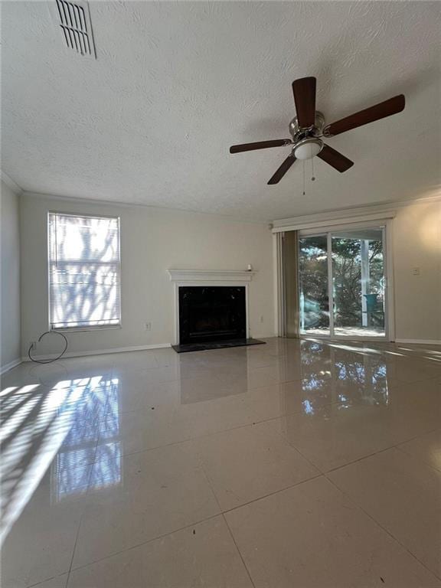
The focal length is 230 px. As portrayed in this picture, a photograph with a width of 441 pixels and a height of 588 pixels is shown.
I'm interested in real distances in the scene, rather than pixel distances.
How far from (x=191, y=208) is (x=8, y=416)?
3622 millimetres

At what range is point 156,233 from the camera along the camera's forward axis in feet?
13.4

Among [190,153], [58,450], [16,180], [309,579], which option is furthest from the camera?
[16,180]

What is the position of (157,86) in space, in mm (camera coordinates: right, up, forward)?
(-460, 1509, 1643)

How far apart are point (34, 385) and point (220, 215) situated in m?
3.86

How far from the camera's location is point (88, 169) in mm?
2754

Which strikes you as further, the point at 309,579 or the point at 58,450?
the point at 58,450

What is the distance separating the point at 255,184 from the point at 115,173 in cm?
185

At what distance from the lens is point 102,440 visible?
154 cm

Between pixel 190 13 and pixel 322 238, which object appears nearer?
pixel 190 13

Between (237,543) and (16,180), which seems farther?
(16,180)

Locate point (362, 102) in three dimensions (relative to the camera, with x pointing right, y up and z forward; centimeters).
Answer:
(114, 154, 181)

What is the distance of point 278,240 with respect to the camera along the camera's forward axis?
16.1 feet

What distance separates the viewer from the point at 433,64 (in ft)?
5.01

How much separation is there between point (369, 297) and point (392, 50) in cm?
381

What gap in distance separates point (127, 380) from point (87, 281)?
1.97m

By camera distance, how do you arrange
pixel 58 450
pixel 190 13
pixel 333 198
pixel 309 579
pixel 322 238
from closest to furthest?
pixel 309 579
pixel 190 13
pixel 58 450
pixel 333 198
pixel 322 238

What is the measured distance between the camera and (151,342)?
13.3 ft

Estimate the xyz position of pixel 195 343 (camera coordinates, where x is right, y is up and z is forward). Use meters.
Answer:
(-0.47, -0.94, 4.30)

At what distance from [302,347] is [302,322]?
1028mm

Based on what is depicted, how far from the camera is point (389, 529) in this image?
3.02ft

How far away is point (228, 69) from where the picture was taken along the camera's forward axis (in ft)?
5.01

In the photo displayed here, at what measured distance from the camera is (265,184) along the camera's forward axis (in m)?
3.20
